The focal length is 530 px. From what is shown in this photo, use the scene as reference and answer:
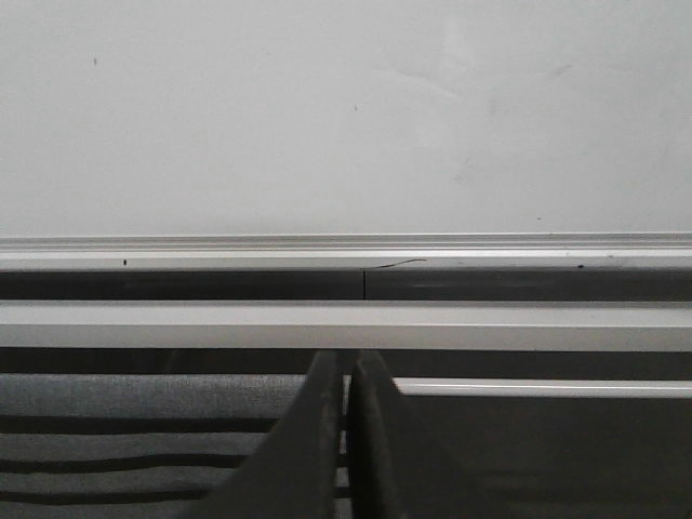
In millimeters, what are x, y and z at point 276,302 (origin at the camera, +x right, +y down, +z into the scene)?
(-39, 35, 293)

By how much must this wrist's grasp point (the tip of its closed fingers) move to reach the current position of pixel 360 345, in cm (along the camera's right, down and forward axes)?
(0.8, 2.7, 18.1)

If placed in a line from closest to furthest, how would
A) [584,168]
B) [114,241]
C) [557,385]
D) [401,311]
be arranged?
[584,168], [114,241], [401,311], [557,385]

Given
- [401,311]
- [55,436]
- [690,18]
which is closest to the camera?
[690,18]

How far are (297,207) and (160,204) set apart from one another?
0.214 ft

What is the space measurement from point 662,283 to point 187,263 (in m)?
0.237

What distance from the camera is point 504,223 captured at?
249mm

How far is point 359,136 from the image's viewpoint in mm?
228

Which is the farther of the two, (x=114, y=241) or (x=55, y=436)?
(x=55, y=436)

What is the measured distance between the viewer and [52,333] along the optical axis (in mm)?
299

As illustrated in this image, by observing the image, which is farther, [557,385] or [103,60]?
[557,385]

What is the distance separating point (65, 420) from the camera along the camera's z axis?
34.4cm

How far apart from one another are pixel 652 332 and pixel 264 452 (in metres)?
0.267

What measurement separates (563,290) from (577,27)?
5.24 inches

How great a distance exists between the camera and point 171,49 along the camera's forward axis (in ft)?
0.691

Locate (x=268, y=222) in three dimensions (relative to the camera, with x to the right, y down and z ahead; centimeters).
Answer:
(-3.8, -0.8, 25.6)

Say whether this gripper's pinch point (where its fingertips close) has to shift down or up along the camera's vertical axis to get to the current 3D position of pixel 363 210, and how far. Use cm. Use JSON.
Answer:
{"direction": "up", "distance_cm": 4.6}

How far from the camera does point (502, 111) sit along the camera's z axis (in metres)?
0.218

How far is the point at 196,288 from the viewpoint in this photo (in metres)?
0.286

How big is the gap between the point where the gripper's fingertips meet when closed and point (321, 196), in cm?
14.0

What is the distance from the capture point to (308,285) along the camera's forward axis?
11.10 inches

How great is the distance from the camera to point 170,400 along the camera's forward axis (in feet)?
1.087

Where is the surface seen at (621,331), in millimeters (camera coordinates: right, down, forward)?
(142, 48, 279)

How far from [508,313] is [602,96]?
0.121 m

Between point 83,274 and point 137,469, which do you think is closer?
point 83,274

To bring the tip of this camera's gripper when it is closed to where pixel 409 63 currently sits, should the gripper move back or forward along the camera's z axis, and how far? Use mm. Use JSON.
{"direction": "forward", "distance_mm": 93}

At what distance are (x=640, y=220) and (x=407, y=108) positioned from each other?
0.394 feet
